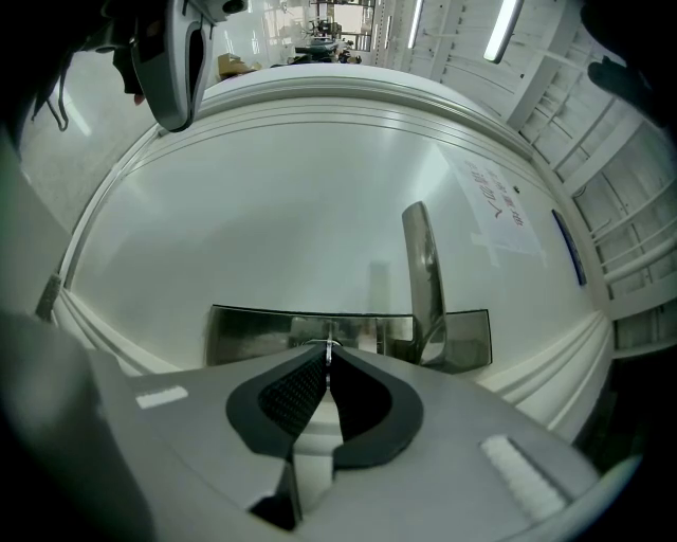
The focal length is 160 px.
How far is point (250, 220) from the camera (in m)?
0.20
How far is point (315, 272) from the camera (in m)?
0.17
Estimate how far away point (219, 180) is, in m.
0.23
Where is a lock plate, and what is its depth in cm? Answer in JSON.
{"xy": [255, 333], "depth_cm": 13.7}
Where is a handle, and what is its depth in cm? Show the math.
Pixel: (422, 276)
Edges: (410, 284), (442, 281)
Span in the image = √((442 - 410)² + (284 - 281)²) = 32 px
Actual span ≈ 2.3 cm
Distance from the camera = focal length × actual span / span in the image = 160 × 2.3 / 32 = 11.5 cm
